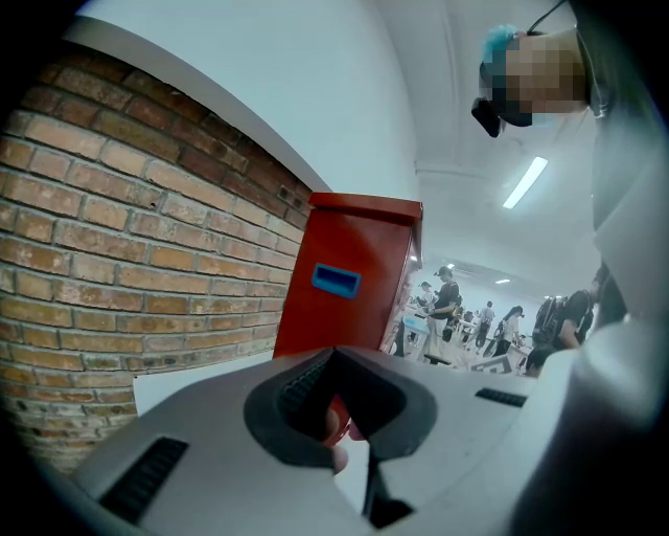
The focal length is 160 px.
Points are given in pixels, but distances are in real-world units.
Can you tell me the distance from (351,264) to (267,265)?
0.406 meters

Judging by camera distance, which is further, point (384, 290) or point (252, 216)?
point (252, 216)

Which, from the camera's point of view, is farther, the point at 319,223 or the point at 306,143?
the point at 306,143

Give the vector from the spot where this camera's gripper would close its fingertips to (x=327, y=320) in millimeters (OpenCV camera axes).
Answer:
(-20, 25, 118)

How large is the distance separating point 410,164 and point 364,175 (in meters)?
1.348

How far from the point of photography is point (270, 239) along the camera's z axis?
0.516 meters

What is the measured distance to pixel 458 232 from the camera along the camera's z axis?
115.44 inches

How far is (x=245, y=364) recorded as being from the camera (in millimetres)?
494

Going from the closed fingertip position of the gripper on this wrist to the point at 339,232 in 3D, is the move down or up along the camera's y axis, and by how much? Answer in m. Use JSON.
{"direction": "up", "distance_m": 0.109}

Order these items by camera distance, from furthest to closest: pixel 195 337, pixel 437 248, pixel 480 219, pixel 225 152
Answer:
pixel 437 248 > pixel 480 219 > pixel 195 337 > pixel 225 152

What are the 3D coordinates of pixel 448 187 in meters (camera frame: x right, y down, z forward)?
(1.852, -1.317, 2.093)

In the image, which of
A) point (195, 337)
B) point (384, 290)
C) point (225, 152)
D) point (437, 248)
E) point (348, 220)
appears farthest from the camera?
point (437, 248)

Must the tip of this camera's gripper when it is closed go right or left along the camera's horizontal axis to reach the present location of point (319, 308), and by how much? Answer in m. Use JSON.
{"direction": "left", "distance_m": 0.033}

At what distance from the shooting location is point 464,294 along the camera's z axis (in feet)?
10.527

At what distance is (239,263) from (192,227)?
0.559 feet

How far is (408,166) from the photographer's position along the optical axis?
147.9cm

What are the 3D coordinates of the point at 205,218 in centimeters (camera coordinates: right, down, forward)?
(-32.8, -12.7, 32.3)

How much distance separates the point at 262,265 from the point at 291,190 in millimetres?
290

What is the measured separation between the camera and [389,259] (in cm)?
20.0

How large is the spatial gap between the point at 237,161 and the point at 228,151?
0.039m

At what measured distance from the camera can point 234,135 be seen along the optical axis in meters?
0.304

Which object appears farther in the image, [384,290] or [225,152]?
[225,152]

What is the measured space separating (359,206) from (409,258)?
101mm

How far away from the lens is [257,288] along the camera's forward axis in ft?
1.694

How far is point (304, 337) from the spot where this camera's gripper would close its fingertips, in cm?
15.7

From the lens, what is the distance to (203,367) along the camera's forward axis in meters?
0.368

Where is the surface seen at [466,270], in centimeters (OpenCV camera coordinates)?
(331.7, 5.6, 332.9)
